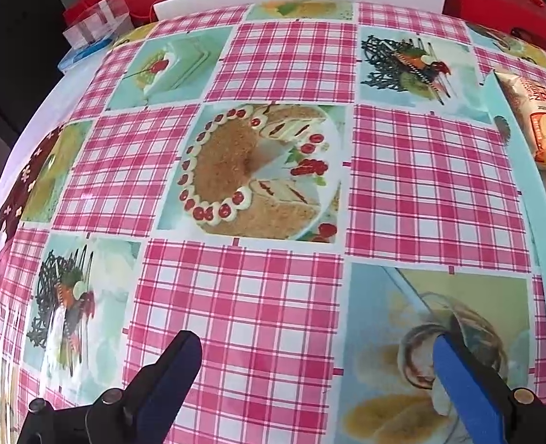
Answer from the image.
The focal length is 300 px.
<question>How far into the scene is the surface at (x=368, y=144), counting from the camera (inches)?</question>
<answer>~7.5 inches</answer>
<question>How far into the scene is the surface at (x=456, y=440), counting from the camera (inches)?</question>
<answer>~3.9 inches</answer>
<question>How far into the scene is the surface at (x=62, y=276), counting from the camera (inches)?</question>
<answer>~7.5 inches</answer>
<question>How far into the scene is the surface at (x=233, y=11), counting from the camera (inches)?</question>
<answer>~11.4 inches</answer>
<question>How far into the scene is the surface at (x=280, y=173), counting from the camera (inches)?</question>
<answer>~7.4 inches</answer>
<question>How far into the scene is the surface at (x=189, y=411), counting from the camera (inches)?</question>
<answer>~5.3 inches</answer>
